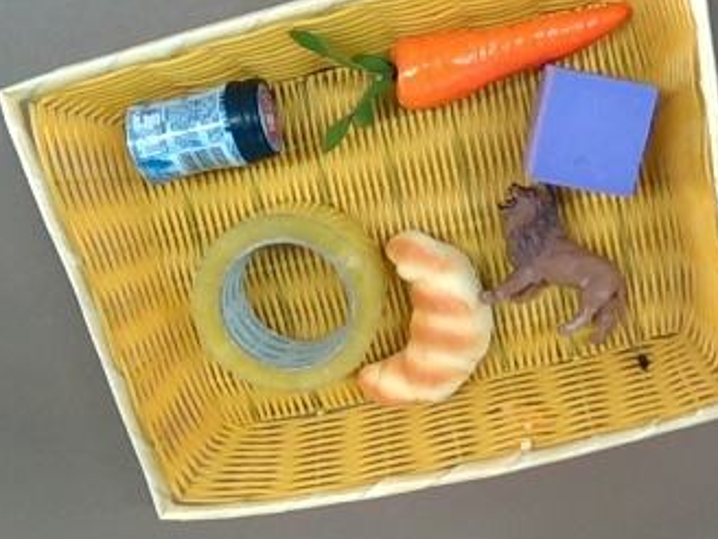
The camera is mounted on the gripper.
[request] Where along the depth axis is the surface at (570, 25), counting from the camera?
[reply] 18.8 in
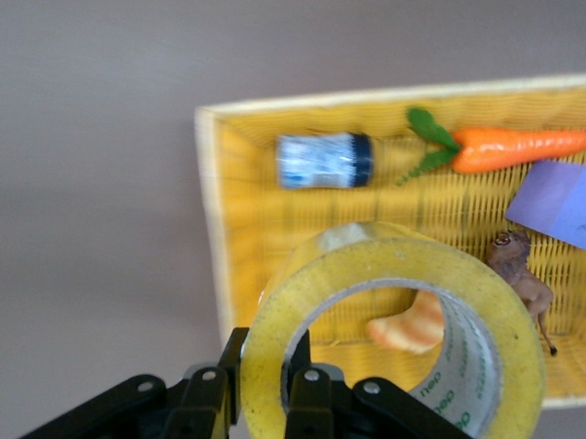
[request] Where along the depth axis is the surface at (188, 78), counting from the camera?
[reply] 13.3 in
